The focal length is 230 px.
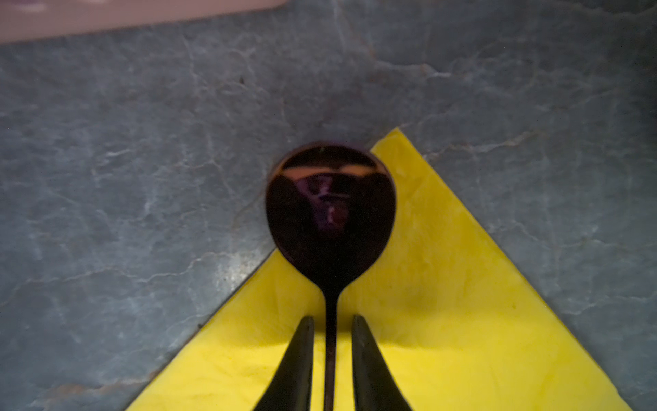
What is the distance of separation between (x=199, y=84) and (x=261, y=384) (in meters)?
0.116

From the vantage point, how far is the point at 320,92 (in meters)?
0.074

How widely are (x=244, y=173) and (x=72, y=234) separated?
0.071 m

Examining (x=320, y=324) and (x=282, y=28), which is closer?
(x=282, y=28)

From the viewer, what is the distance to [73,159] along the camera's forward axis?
80 mm

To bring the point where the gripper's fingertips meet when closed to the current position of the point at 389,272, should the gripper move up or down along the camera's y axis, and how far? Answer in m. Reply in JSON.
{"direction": "up", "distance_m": 0.023}

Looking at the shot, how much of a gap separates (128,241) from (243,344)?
5.9 cm

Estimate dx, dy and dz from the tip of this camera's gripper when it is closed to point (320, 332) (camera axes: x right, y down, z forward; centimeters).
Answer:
(-0.4, 0.1, 0.1)

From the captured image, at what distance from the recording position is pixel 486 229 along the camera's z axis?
86 millimetres

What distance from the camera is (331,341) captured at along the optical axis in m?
0.096

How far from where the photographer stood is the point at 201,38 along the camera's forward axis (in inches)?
2.77

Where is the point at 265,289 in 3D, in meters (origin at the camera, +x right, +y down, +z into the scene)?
(-0.027, 0.034, 0.092)

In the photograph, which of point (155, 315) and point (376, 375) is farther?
point (155, 315)

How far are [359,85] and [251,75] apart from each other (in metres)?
0.034

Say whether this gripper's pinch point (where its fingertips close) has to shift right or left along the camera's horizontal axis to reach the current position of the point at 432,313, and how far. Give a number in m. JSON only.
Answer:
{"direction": "right", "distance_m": 0.041}

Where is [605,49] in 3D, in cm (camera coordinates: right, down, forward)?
(8.5, -4.3, 7.1)

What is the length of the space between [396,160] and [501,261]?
56 millimetres

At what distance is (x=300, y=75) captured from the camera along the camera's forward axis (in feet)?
0.239

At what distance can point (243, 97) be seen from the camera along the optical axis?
0.075 m

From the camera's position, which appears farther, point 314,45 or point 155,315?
point 155,315

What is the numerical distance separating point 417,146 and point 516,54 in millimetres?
39

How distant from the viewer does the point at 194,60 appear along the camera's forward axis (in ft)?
0.236

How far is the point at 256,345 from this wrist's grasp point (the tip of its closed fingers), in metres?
0.032

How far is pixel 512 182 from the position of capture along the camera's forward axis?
0.082 metres

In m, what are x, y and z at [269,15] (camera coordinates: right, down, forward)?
(-0.019, -0.051, 0.069)
